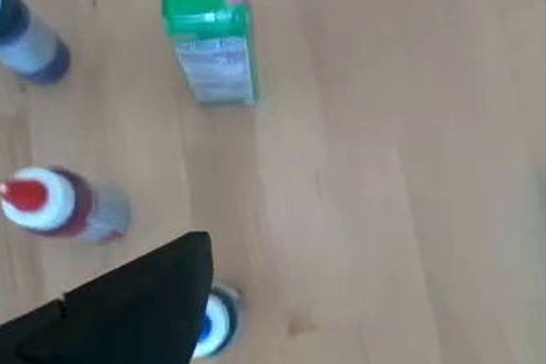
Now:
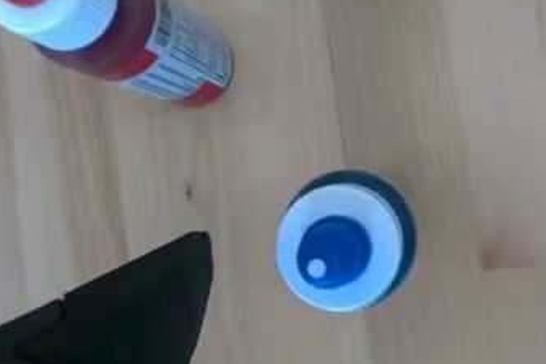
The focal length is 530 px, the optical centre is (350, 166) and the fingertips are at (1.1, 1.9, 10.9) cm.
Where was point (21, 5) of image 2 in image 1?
[24, 212]
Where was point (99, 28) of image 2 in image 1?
[64, 219]
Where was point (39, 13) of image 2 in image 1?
[33, 215]
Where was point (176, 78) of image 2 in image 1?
[96, 232]
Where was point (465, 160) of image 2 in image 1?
[276, 267]
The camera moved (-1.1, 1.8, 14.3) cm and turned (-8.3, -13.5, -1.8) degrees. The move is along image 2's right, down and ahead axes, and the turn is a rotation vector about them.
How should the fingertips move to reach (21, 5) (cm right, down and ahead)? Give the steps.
Same point in image 1: (24, 212)
Lens distortion: small
Without the rotation = (24, 212) rotated by (8.3, 13.5, 1.8) degrees = (177, 127)
Parallax in x = 177 - 21 = 156 px
Pixels from centre = 177 - 350 = -173 px
Depth = (focal length * move right - pixels from centre * move ahead) / parallax = (530 * (-1.1) - (-173) * 14.3) / 156 = (-583 - (-2473.9)) / 156 = 1890.9 / 156 = 12.1 cm
Right of the camera = (x - centre x) * depth / focal length = (21 - 350) * 12.1 / 530 = -7.5 cm
Down from the camera = (y - centre y) * depth / focal length = (5 - 166) * 12.1 / 530 = -3.7 cm
From the fingertips = (right, down, depth) - fingertips = (-7.5, -3.7, 12.1) - (1.1, 1.9, 10.9) = (-8.6, -5.6, 1.2) cm
Would closing now pinch that exact spot? no
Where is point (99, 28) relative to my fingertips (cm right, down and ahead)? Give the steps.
Same point in image 1: (64, 219)
Lens distortion: small
Without the rotation = (64, 219) rotated by (8.3, 13.5, 1.8) degrees = (210, 134)
Parallax in x = 210 - 99 = 111 px
Pixels from centre = 210 - 350 = -140 px
Depth = (focal length * move right - pixels from centre * move ahead) / parallax = (530 * (-1.1) - (-140) * 14.3) / 111 = (-583 - (-2002)) / 111 = 1419 / 111 = 12.8 cm
Right of the camera = (x - centre x) * depth / focal length = (99 - 350) * 12.8 / 530 = -6.1 cm
Down from the camera = (y - centre y) * depth / focal length = (28 - 166) * 12.8 / 530 = -3.3 cm
From the fingertips = (right, down, depth) - fingertips = (-6.1, -3.3, 12.8) - (1.1, 1.9, 10.9) = (-7.2, -5.2, 1.9) cm
Would closing now pinch that exact spot? no
